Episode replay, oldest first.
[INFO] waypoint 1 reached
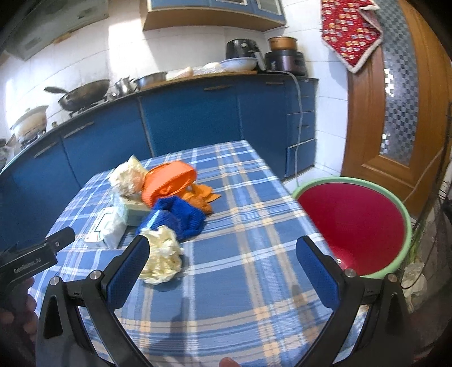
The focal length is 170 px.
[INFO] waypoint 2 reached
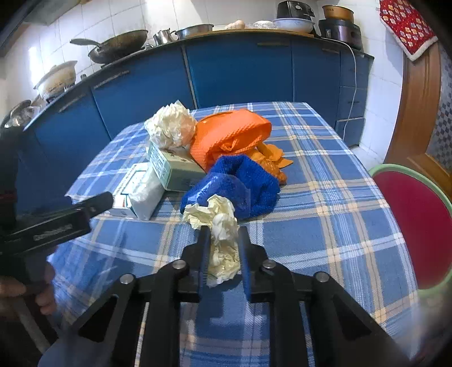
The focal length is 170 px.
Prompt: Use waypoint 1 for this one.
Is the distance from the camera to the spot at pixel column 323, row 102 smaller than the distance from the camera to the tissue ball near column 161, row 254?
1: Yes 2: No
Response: 2

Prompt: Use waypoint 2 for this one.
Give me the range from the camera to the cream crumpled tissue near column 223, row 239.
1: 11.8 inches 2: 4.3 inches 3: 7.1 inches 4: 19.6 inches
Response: 2

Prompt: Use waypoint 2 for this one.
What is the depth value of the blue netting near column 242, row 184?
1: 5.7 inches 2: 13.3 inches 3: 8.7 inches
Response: 1

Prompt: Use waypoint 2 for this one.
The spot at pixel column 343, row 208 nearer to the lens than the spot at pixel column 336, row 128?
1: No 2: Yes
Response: 2

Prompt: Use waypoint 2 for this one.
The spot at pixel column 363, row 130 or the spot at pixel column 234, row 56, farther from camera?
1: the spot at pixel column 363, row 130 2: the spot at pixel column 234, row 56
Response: 1

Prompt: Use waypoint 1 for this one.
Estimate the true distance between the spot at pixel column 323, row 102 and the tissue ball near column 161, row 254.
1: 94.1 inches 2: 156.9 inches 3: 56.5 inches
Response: 3

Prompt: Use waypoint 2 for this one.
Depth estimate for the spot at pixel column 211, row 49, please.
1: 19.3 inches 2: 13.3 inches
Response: 1

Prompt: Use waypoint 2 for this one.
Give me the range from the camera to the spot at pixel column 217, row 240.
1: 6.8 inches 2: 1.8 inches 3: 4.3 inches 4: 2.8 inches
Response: 3

